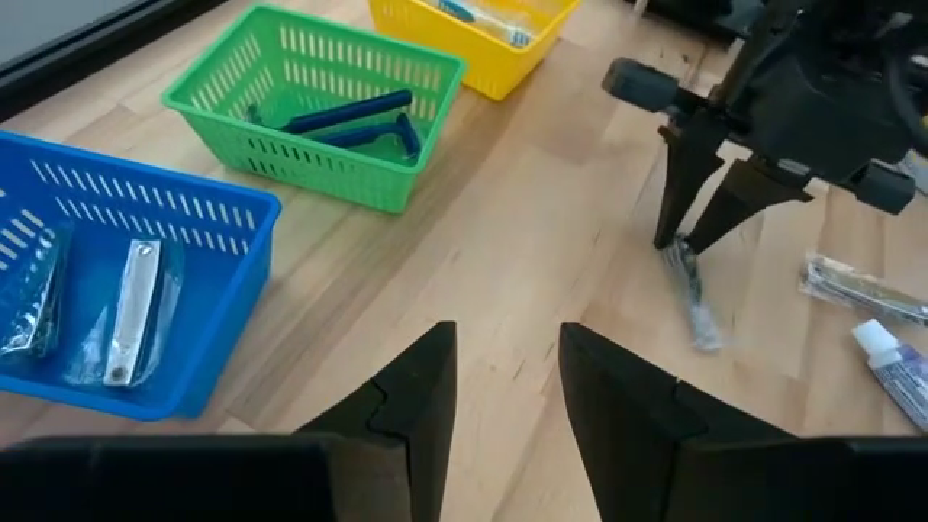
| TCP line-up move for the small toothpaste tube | 248 millimeters to the right / 96 millimeters down. |
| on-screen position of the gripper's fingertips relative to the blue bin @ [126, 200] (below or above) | Below. |
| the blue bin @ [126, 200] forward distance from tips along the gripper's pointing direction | 146 millimeters. |
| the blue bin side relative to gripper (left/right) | Left. |
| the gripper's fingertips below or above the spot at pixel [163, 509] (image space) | Above. |
